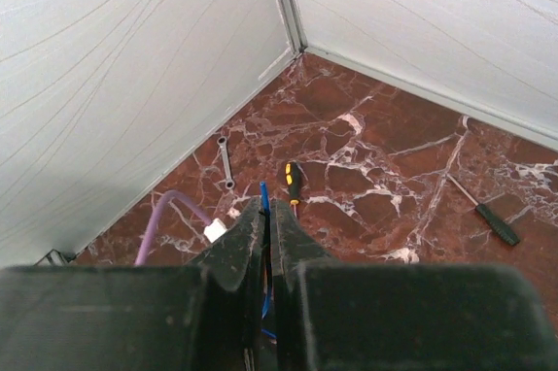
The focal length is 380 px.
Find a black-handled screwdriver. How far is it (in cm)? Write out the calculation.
Pixel: (499, 226)
Opposite edges: (448, 175), (517, 244)
Span in the image = sqrt((517 - 448)**2 + (244 - 175)**2) = 98 px
True span ~ 14.4 cm
Distance from the camera = focal length * true span / span in the image = 380 * 14.4 / 98 = 55.8 cm
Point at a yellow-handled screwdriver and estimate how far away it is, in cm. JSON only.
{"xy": [292, 170], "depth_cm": 69.6}
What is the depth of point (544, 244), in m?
0.53
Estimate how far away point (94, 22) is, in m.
0.62
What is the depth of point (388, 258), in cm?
57.7
